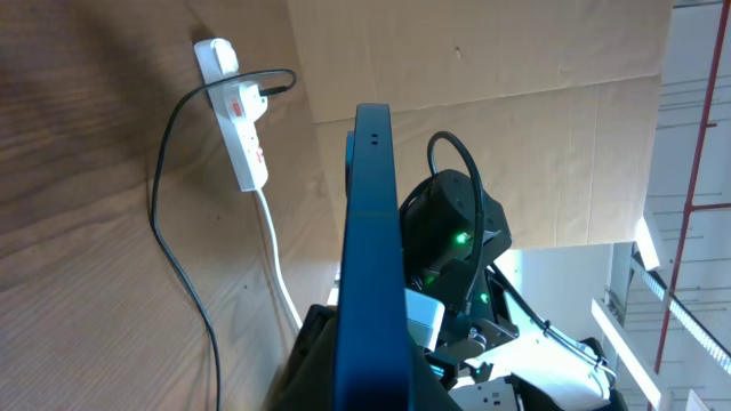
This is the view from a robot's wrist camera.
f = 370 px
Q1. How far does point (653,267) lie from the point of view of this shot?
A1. 297.0cm

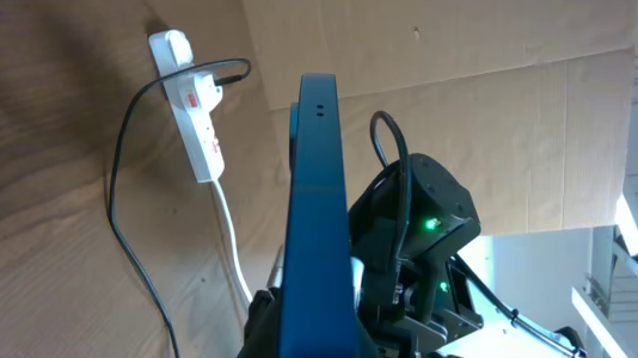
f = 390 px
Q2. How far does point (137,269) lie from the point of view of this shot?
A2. 40.5cm

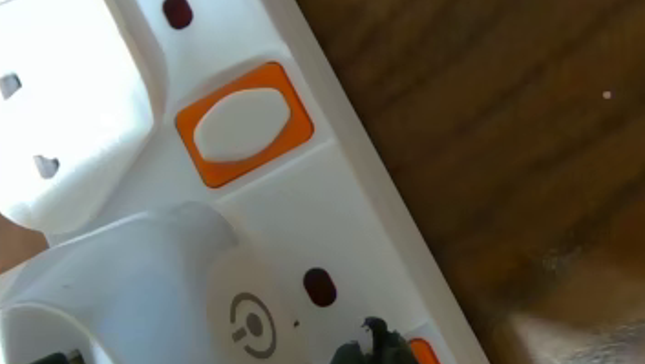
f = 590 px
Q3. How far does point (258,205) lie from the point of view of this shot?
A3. 10.9cm

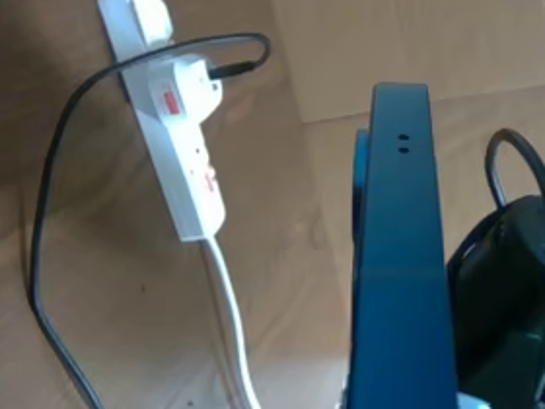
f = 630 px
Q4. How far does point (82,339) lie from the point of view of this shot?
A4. 43.1cm

